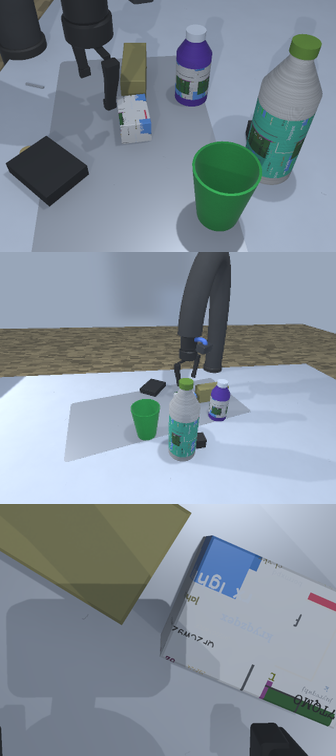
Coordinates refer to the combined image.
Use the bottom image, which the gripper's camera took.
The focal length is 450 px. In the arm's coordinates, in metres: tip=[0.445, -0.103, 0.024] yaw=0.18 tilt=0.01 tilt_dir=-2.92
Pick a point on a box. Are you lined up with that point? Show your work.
Box: at (270, 631)
Going straight down, the gripper lands at: (137, 691)
Error right in the image ≈ 0.047 m
Error up in the image ≈ 0.035 m
Image right, in the arm's axes = (cos(yaw), sin(yaw)) = (cos(0.18), sin(0.18)) = (0.984, 0.179)
Image up, in the arm's axes = (-sin(yaw), cos(yaw)) = (-0.179, 0.984)
Move = error right × image right + error up × image up = 0.047 × (0.984, 0.179) + 0.035 × (-0.179, 0.984) = (0.040, 0.043) m
Goal = tip + move = (0.445, -0.103) + (0.040, 0.043) = (0.485, -0.060) m
Length of the move = √(0.040² + 0.043²) = 0.059 m
Lined up (within 0.02 m)? 0.059 ≥ 0.02, so no
